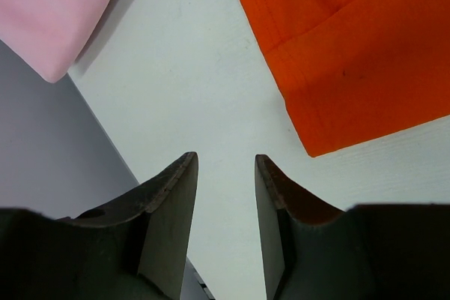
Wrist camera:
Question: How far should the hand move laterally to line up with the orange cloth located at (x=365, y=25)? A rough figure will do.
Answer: Right by 9 centimetres.

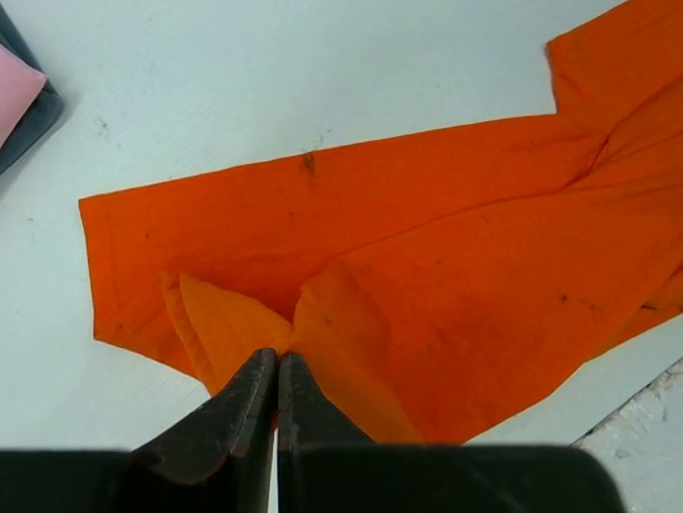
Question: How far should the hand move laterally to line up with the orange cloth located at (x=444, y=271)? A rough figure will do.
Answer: Right by 11 centimetres.

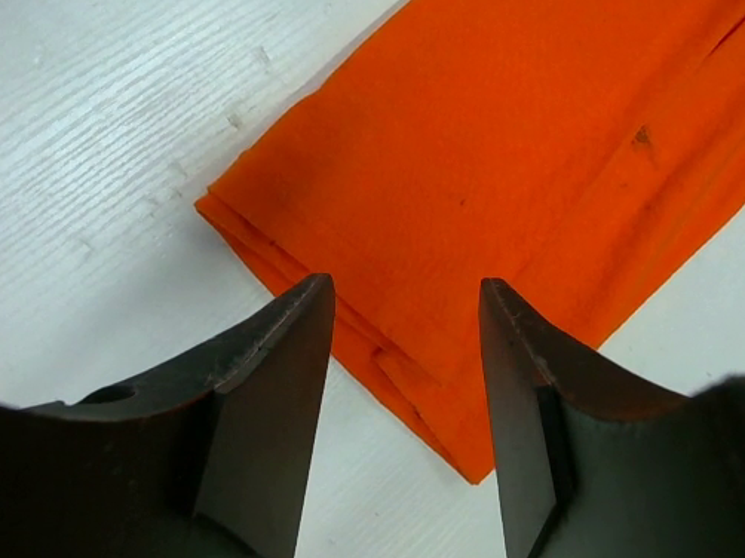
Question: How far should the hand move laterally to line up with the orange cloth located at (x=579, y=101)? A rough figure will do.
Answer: Right by 8 centimetres.

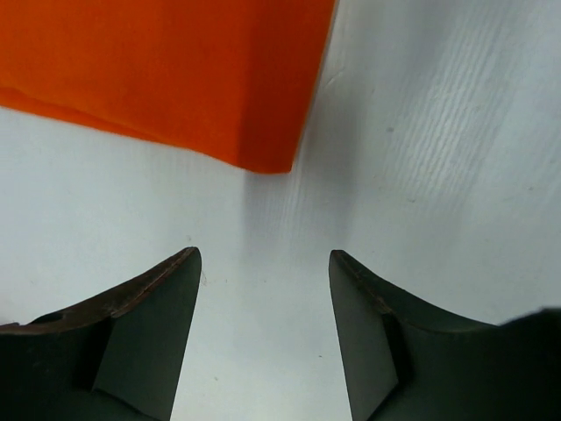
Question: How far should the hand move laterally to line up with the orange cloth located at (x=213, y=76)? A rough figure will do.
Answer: Left by 2 centimetres.

